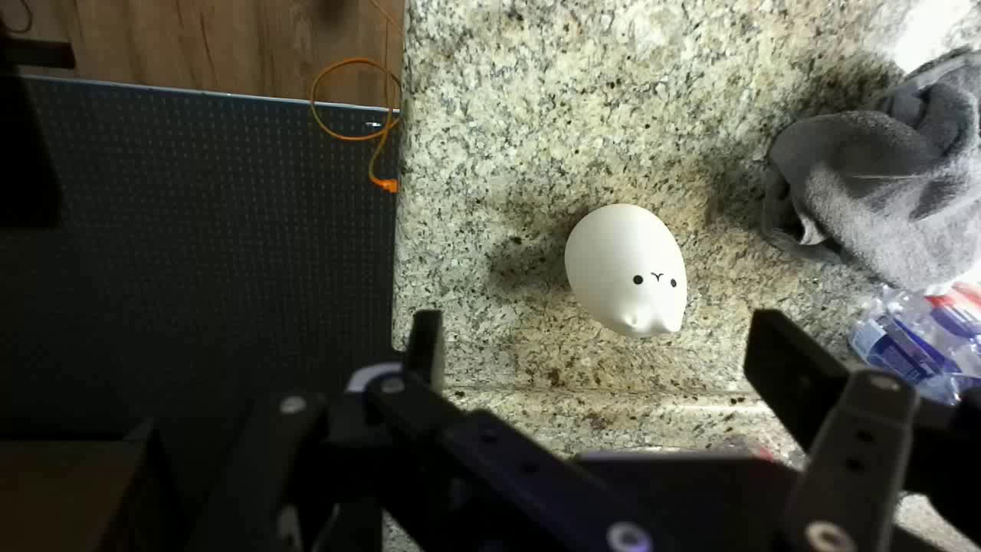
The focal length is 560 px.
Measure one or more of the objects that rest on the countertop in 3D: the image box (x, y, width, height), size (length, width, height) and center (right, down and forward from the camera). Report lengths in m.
white animal figurine: [565, 204, 122, 133], [0.107, 0.069, 0.147], [0.133, -0.017, 0.575] m

